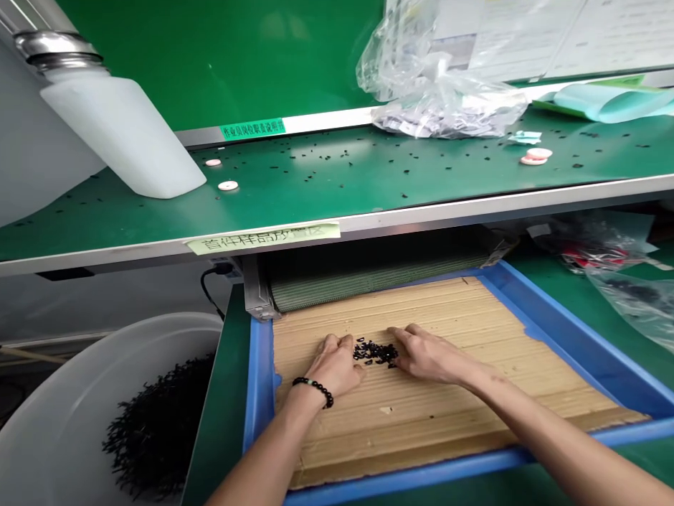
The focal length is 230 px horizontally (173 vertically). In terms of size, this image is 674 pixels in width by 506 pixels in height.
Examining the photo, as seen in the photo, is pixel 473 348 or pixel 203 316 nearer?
pixel 473 348

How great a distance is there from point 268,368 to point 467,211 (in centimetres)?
45.5

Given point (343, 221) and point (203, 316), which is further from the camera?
point (203, 316)

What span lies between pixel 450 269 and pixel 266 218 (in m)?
0.40

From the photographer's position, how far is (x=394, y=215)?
16.7cm

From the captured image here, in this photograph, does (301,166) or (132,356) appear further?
(132,356)

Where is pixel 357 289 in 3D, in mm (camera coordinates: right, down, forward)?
(37, 91, 426)

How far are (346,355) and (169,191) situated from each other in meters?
0.37

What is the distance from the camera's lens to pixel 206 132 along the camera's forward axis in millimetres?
327

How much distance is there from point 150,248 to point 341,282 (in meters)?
0.30

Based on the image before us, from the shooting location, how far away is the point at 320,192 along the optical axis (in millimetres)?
196

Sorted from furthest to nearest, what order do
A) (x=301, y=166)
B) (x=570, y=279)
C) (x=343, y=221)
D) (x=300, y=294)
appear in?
(x=570, y=279) > (x=300, y=294) > (x=301, y=166) > (x=343, y=221)

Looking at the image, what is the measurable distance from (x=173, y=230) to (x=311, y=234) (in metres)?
0.10

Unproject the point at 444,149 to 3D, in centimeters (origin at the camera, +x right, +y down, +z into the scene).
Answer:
(11.8, -15.2, 25.9)

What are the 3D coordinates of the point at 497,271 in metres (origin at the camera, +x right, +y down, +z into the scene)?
(0.370, 0.056, 0.542)

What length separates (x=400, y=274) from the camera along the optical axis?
1.416 feet

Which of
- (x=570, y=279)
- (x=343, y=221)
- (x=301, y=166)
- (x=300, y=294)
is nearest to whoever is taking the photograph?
(x=343, y=221)

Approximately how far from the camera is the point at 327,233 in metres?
0.17

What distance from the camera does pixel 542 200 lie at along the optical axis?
172 millimetres

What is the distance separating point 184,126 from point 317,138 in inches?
10.90

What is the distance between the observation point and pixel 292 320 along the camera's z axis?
49.7 centimetres

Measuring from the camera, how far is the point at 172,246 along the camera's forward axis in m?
0.16

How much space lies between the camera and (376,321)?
19.03 inches
